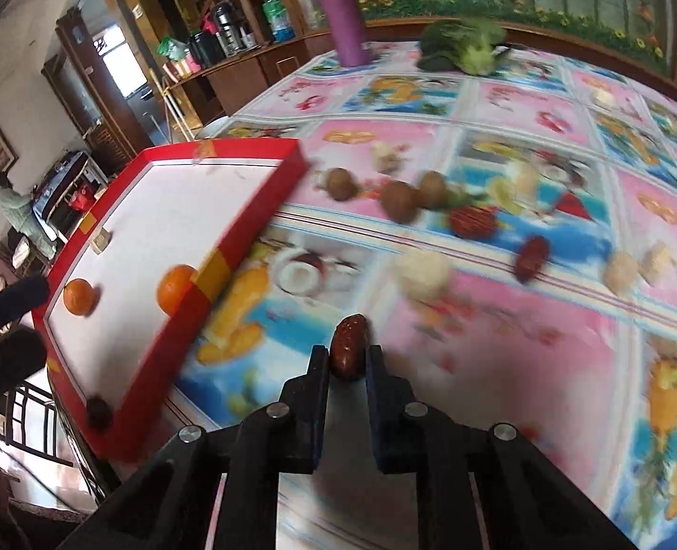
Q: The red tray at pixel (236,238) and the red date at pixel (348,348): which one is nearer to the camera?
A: the red date
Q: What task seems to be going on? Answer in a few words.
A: Sorting small food items into a tray
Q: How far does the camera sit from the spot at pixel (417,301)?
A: 5.5 inches
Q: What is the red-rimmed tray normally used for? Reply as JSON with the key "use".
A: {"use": "holding or carrying items"}
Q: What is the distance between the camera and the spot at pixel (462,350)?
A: 4.7 inches
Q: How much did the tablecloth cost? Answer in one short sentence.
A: I can't tell the tablecloth's price from the photo.
